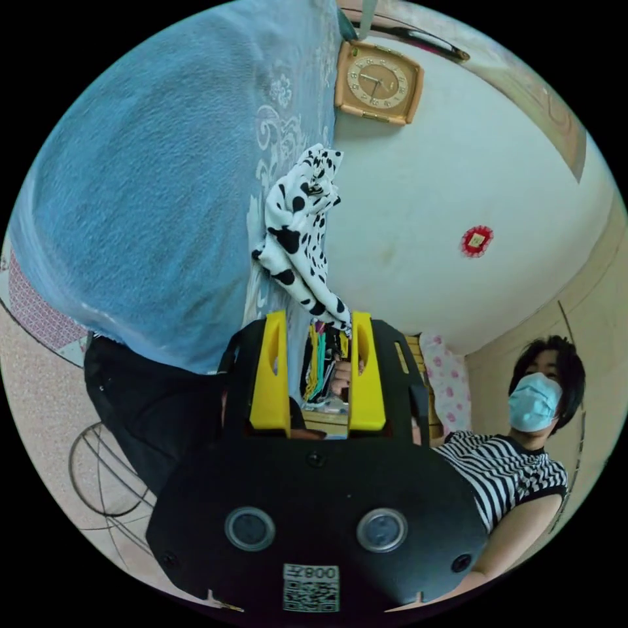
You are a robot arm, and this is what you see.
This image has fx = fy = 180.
(1) How much distance separates the camera from pixel x=479, y=355?
[A] 260.8 centimetres
[B] 122.2 centimetres
[C] 556.6 centimetres
Solution: A
(2) need distance pixel x=479, y=355 to pixel x=237, y=202
[A] 839.7 centimetres
[B] 405.5 centimetres
Solution: B
(3) Camera distance of pixel x=416, y=292?
[A] 260.4 centimetres
[B] 173.4 centimetres
Solution: B
(4) Measure pixel x=250, y=178 to pixel x=196, y=190, straight line.
[A] 13.5 centimetres
[B] 8.3 centimetres
Solution: B
(5) Tell me if pixel x=250, y=178 is farther away than pixel x=401, y=219.
[A] Yes
[B] No
Solution: B
